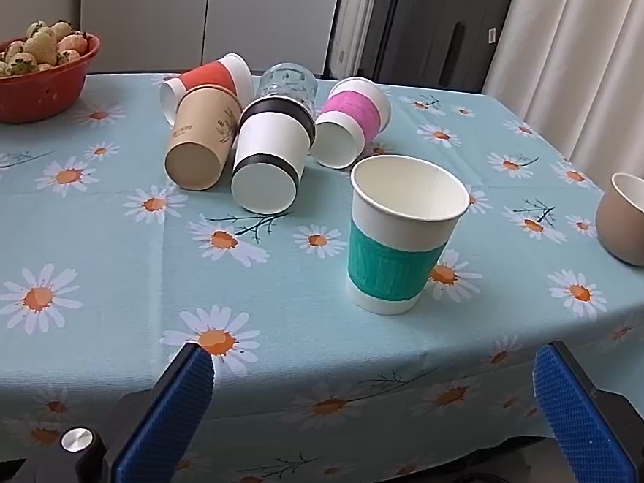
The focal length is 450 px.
<question>In comparison with the teal-banded cup located at 380,268, is the beige cup located at 639,218 positioned left or right in the photo?</question>
<answer>right</answer>
<question>The teal-banded cup located at 380,268 wider than 5 inches? Reply YES or NO.</question>
<answer>NO</answer>
